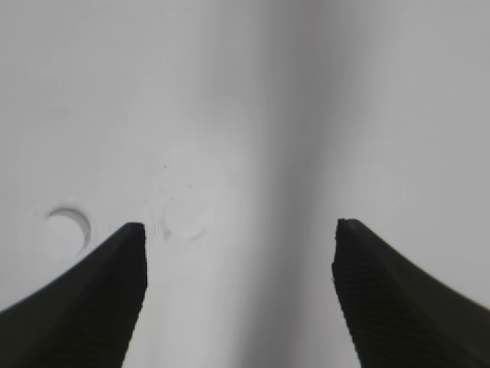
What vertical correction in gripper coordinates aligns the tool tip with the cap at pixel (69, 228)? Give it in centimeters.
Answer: 10.2 centimeters down
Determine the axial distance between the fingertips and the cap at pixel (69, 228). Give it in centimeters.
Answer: 17.1 centimeters
